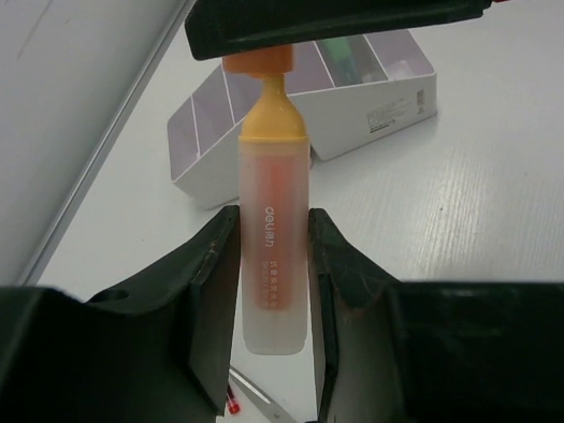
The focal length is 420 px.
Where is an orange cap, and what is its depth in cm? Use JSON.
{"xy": [273, 60], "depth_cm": 12.9}
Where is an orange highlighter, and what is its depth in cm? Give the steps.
Location: (273, 139)
Endpoints: (240, 203), (307, 198)
Apparent size = √((307 − 240)² + (203 − 198)²) = 67 px
True size ≈ 2.3 cm
Distance = focal length × true size ÷ apparent size = 420 × 2.3 ÷ 67 = 14.4 cm
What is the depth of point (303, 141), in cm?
13.7
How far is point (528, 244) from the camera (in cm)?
37.2
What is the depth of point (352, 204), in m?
0.443
